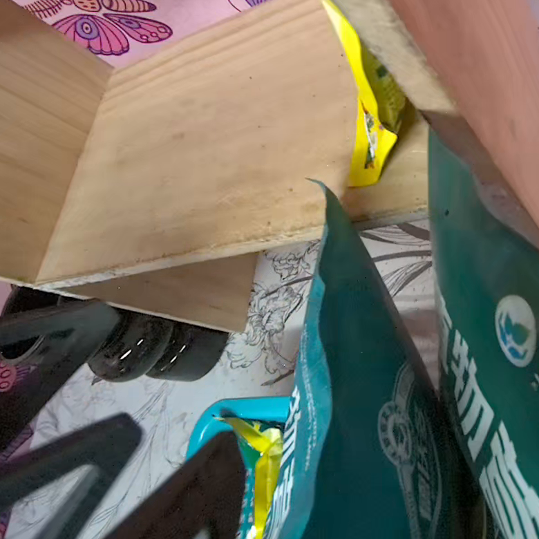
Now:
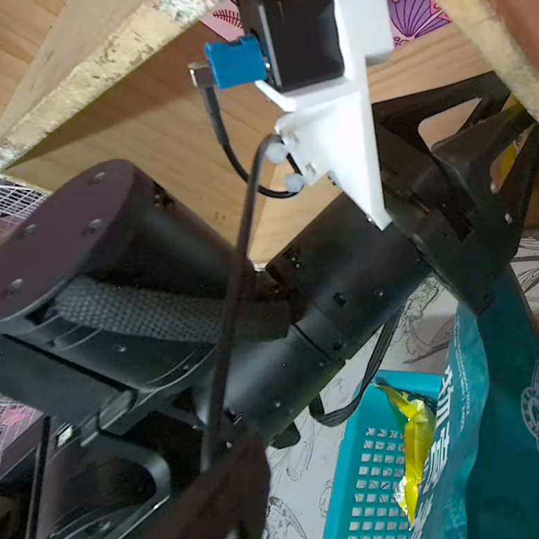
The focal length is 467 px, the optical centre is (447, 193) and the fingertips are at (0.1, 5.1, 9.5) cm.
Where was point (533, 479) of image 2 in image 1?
[393, 522]
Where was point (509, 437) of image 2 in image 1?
[357, 475]
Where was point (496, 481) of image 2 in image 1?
out of view
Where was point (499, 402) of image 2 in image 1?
[345, 430]
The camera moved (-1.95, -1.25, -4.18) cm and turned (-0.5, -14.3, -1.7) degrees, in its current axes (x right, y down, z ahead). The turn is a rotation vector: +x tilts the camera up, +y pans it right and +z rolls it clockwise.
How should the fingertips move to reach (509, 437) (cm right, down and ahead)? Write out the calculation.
Same point in image 1: (357, 475)
Lens distortion: small
Without the rotation = (357, 475) rotated by (0.5, 14.3, 1.7) degrees = (467, 463)
Disparity in x = 467 − 509 = -42 px
Pixels from centre = 467 − 447 = 20 px
Depth = (focal length × move right − pixels from centre × move ahead) ÷ disparity = (467 × (-1.95) − 20 × (-4.18)) ÷ (-42) = (-910.65 − (-83.6)) ÷ (-42) = -827.05 ÷ (-42) = 19.7 cm
Right of the camera ≈ 2.6 cm
Down from the camera ≈ 9.6 cm
Offset = (right, down, depth) − fingertips = (2.6, 9.6, 19.7) − (0.1, 5.1, 9.5) = (2.5, 4.5, 10.2) cm
Between the fingers? no
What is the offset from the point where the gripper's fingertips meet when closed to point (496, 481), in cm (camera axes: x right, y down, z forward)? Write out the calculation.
Same point in image 1: out of view, so can't triangulate
Depth by eye ≈ 18.0 cm
Right of the camera ≈ 1.9 cm
Down from the camera ≈ 10.4 cm
Offset = (right, down, depth) − fingertips = (1.9, 10.4, 18.0) − (0.1, 5.1, 9.5) = (1.8, 5.3, 8.5) cm
Between the fingers? no
